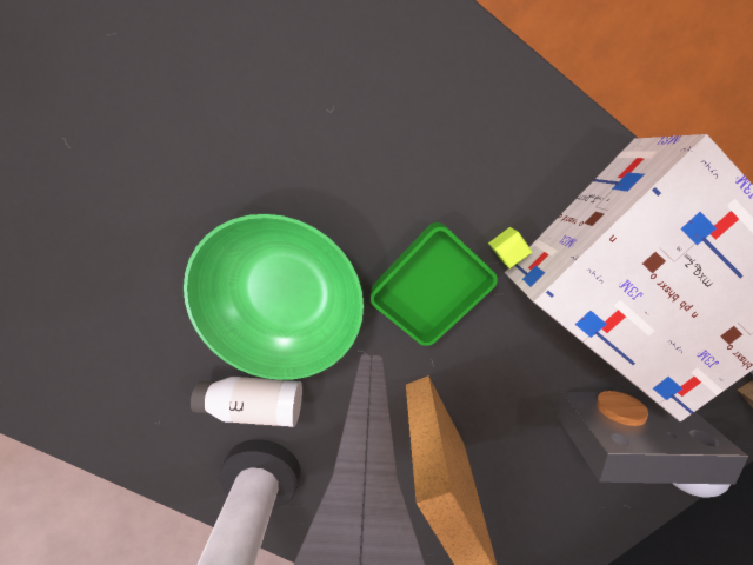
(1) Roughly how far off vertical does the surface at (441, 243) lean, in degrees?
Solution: 90 degrees
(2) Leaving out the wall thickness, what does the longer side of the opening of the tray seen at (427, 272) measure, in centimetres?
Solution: 8.7 centimetres
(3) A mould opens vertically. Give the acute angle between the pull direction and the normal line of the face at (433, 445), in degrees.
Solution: 90 degrees
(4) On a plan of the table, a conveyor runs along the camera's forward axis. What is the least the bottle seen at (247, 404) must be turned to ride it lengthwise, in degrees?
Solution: 89 degrees
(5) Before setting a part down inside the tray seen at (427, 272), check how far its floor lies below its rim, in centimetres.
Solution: 1.7 centimetres
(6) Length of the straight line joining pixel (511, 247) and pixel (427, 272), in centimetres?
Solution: 7.4 centimetres
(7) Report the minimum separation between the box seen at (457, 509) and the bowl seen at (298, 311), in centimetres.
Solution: 8.2 centimetres
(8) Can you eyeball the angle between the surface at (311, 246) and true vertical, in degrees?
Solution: 51 degrees
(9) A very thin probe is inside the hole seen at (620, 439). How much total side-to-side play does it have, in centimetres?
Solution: 1.3 centimetres
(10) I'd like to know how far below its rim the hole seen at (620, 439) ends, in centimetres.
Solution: 0.4 centimetres
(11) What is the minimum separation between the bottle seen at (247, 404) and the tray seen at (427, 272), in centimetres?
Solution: 11.5 centimetres
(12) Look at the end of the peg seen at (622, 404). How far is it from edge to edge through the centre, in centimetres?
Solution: 4.1 centimetres
